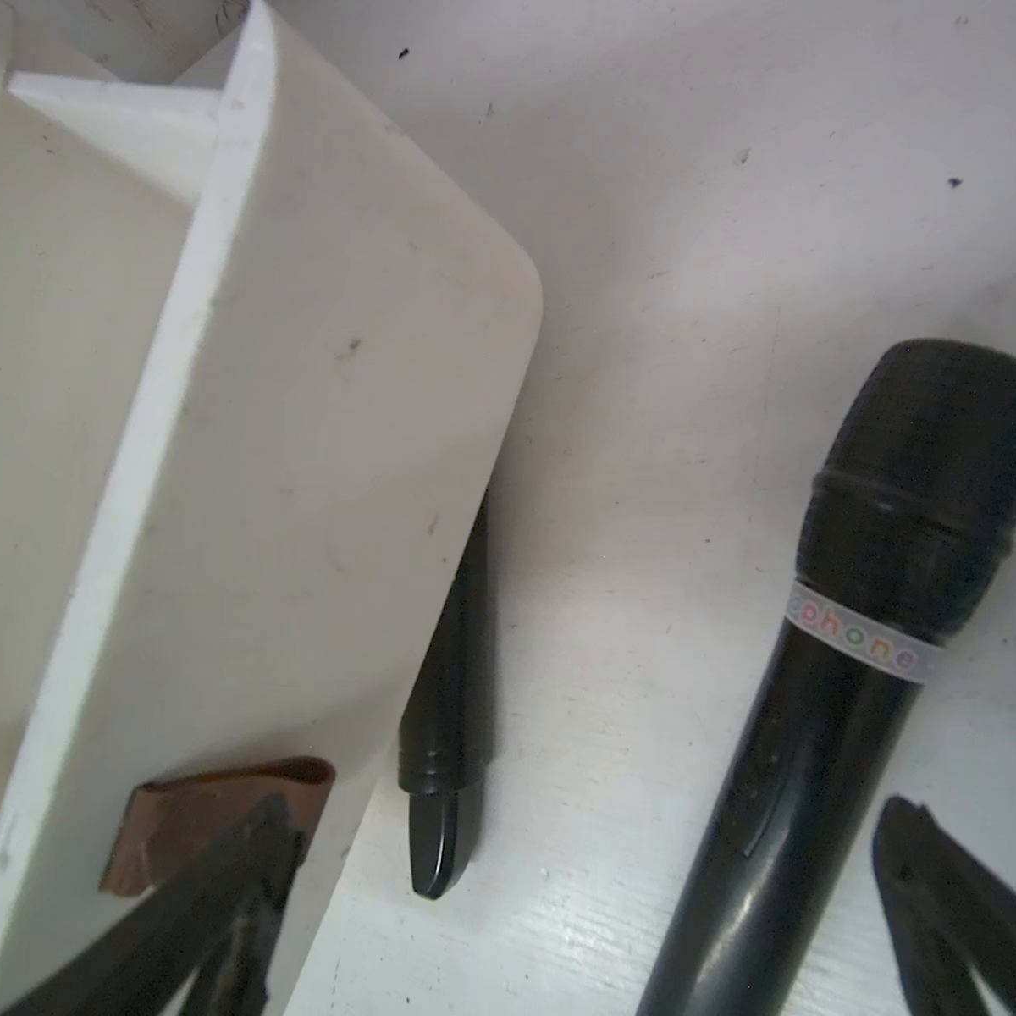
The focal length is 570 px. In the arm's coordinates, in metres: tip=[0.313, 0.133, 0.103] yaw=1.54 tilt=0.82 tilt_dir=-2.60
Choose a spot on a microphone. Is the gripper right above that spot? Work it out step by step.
Microphone: pixel (814, 773)
Where the gripper would land: (737, 738)
Gap right in the picture ≈ 0.028 m
Gap up in the picture ≈ 0.001 m
Picture right, in the arm's axes = (cos(yaw), sin(yaw)) = (cos(1.54), sin(1.54)) = (0.031, 1.000)
Picture up, in the arm's axes = (-sin(yaw), cos(yaw)) = (-1.000, 0.031)
Move = gap right · picture right + gap up · picture up = 0.028 · (0.031, 1.000) + 0.001 · (-1.000, 0.031) = (0.000, 0.028) m
New position = tip + move = (0.313, 0.133) + (0.000, 0.028) = (0.313, 0.161) m
Length of the move = √(0.000² + 0.028²) = 0.028 m
Lined up (within 0.02 m)? 0.028 ≥ 0.02, so no
